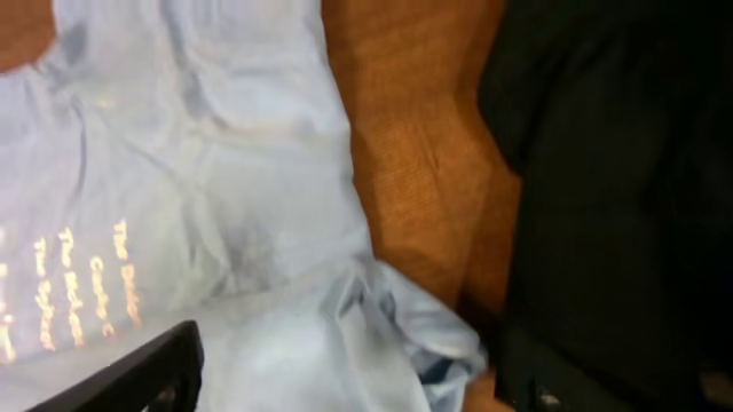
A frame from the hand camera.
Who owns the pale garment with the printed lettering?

The photo can't show who owns it, so I can't tell.

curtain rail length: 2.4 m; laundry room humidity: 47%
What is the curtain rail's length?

2.4 m

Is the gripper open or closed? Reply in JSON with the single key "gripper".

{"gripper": "open"}

Quick one: depth of the black garment near <620, 196>? Roughly is fine.

143 mm.

If you measured straight from the black garment near <620, 196> to pixel <127, 299> with a ruler, what would you get? Roughly is fine.

246 mm.

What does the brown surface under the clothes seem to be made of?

It seems to be made of wood.

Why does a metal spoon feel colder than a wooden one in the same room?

Metal conducts heat away from your hand faster than wood does.

